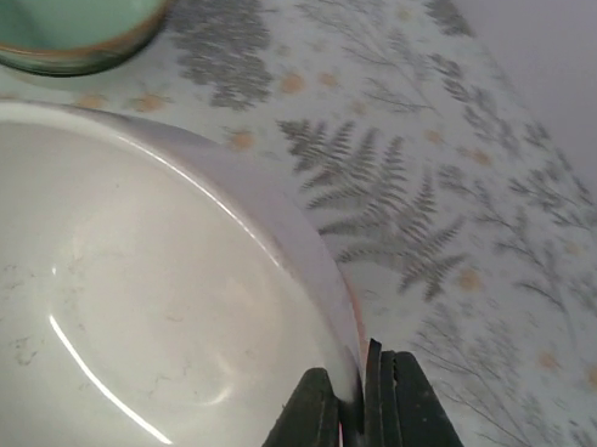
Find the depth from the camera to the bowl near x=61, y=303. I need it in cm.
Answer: 14.2 centimetres.
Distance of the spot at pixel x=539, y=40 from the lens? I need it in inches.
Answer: 14.7 inches.
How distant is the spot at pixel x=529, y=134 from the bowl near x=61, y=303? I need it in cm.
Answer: 37.0 centimetres.
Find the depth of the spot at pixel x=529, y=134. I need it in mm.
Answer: 402 millimetres.
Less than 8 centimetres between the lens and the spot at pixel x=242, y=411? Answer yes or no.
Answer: No.
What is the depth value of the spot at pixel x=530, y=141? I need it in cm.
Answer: 40.0 centimetres.
